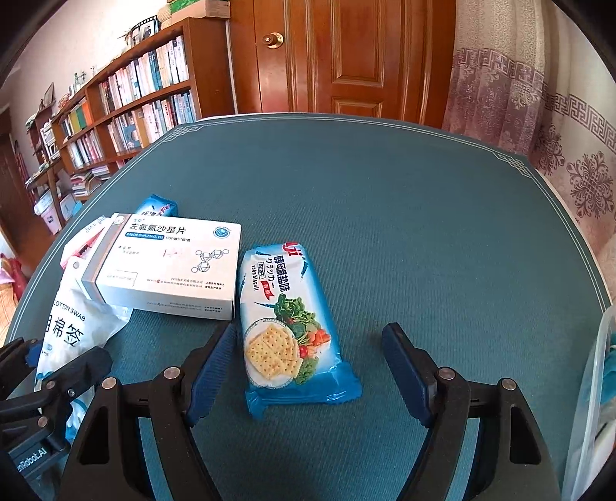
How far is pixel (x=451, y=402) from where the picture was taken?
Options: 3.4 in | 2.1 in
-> 2.1 in
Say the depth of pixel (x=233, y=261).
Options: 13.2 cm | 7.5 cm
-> 13.2 cm
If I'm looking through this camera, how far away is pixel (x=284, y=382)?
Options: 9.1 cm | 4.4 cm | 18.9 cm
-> 9.1 cm
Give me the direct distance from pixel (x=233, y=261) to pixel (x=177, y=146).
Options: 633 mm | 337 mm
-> 337 mm
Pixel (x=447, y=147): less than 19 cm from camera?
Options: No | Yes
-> No
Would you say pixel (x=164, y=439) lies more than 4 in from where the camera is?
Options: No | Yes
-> No
